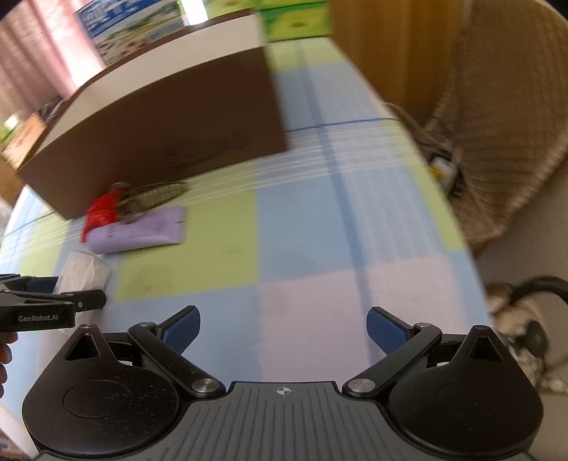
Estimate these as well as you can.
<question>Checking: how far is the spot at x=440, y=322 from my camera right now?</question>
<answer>Approximately 16 centimeters</answer>
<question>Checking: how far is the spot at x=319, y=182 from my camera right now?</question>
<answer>Approximately 24 centimeters</answer>
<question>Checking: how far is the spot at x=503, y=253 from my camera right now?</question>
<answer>Approximately 59 centimeters</answer>
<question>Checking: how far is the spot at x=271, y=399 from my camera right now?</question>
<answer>Approximately 5 centimeters</answer>
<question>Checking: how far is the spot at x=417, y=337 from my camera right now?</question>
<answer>Approximately 8 centimeters</answer>
